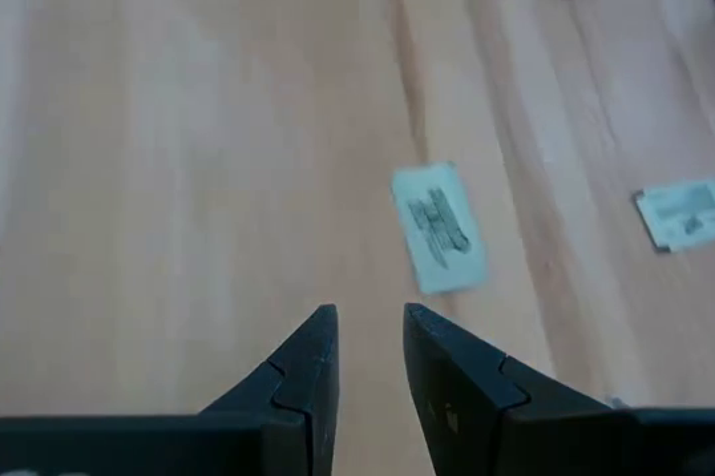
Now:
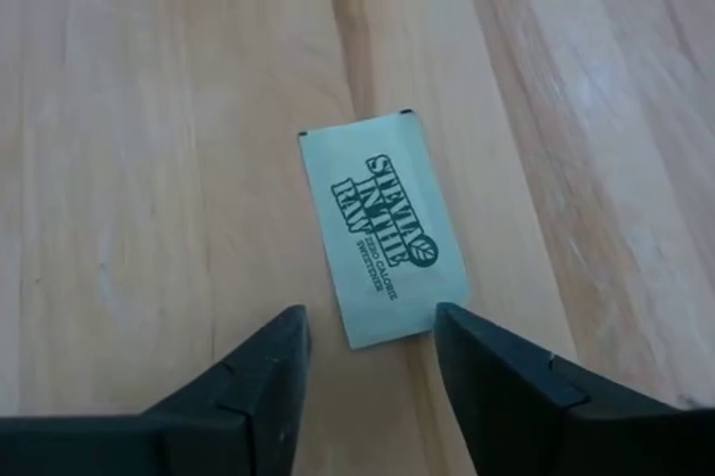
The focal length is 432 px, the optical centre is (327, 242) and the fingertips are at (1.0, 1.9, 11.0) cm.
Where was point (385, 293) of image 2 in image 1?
[441, 265]
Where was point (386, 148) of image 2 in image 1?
[439, 183]
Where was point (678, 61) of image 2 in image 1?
[604, 137]
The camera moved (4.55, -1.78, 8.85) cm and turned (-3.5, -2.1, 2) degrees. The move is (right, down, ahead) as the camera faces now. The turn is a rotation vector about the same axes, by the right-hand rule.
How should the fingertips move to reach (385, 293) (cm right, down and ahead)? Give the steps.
Match in image 1: (441, 265)
Lens distortion: small
With the camera's turn undone = (441, 265) rotated by (3.5, 2.1, -2) degrees = (458, 234)
Disparity in x = 458 − 385 = 73 px
Pixels from centre = 458 − 327 = 131 px
Depth = (focal length × move right − pixels from centre × move ahead) ÷ disparity = (432 × 4.55 − 131 × 8.85) ÷ 73 = (1965.6 − 1159.35) ÷ 73 = 806.25 ÷ 73 = 11.0 cm
Right of the camera = (x − centre x) × depth ÷ focal length = (385 − 327) × 11.0 ÷ 432 = 1.5 cm
Down from the camera = (y − centre y) × depth ÷ focal length = (293 − 242) × 11.0 ÷ 432 = 1.3 cm
From the fingertips = (right, down, depth) − fingertips = (1.5, 1.3, 11.0) − (1.0, 1.9, 11.0) = (0.5, -0.6, 0.0) cm
Would the fingertips close on that exact spot? yes
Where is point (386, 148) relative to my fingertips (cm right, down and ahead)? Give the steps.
Match in image 1: (439, 183)
Lens distortion: small
With the camera's turn undone = (439, 183) rotated by (3.5, 2.1, -2) degrees = (455, 151)
Disparity in x = 455 − 386 = 69 px
Pixels from centre = 455 − 327 = 128 px
Depth = (focal length × move right − pixels from centre × move ahead) ÷ disparity = (432 × 4.55 − 128 × 8.85) ÷ 69 = (1965.6 − 1132.8) ÷ 69 = 832.8 ÷ 69 = 12.1 cm
Right of the camera = (x − centre x) × depth ÷ focal length = (386 − 327) × 12.1 ÷ 432 = 1.7 cm
Down from the camera = (y − centre y) × depth ÷ focal length = (148 − 242) × 12.1 ÷ 432 = -2.6 cm
From the fingertips = (right, down, depth) − fingertips = (1.7, -2.6, 12.1) − (1.0, 1.9, 11.0) = (0.7, -4.5, 1.1) cm
Would the fingertips close on that exact spot? no
